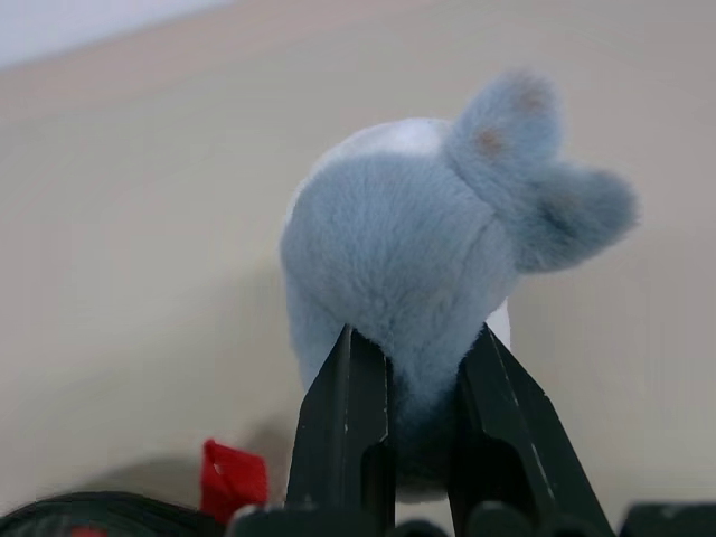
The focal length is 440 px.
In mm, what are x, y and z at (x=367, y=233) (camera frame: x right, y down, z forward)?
(2, -6, 72)

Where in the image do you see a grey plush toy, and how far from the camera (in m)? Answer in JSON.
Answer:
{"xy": [436, 257], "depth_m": 0.069}

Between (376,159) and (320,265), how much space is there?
0.021 metres

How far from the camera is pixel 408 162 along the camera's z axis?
0.075 meters

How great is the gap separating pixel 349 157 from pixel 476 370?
0.042 m

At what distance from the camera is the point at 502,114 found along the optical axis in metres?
0.073

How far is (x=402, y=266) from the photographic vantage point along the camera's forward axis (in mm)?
70

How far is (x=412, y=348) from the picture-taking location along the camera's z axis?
6.9 centimetres

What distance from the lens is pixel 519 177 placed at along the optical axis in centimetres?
7.2

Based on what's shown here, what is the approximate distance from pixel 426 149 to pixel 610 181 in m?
0.031

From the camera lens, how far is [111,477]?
0.567 ft

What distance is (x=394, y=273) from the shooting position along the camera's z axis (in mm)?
70

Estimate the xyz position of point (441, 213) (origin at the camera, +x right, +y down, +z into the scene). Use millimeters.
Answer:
(14, -9, 71)

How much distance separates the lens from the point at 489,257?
2.76 inches
